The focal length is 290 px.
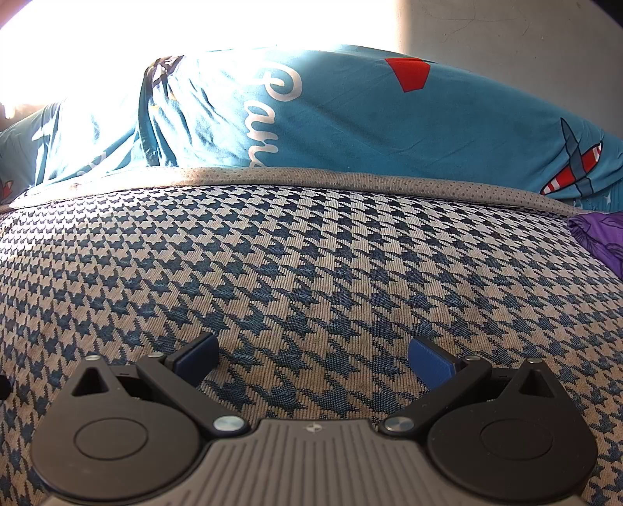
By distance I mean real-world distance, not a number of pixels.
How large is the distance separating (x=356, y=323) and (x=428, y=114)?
0.928ft

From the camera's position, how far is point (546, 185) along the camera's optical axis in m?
0.311

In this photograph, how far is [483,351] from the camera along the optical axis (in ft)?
0.473

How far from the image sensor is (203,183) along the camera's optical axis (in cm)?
31.2

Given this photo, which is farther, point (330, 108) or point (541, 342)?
point (330, 108)

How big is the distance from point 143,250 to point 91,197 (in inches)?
8.25

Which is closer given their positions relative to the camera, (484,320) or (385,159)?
(484,320)

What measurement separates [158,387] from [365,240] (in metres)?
0.185

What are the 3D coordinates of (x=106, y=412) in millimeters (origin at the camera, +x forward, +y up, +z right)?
(48, -33, -47)

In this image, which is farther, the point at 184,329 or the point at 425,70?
the point at 425,70

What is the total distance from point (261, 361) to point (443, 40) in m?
0.482

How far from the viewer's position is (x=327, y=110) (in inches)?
11.92

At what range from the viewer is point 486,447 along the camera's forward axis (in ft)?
0.138

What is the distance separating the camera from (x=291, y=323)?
162 mm

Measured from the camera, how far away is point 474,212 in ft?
0.906

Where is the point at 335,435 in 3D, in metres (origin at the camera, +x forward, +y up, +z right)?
(0.054, -0.034, 0.005)

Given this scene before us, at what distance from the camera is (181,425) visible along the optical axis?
52 mm

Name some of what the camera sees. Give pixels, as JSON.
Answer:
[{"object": "pale wall", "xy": [506, 30]}, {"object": "grey dotted trim band", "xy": [311, 177]}]
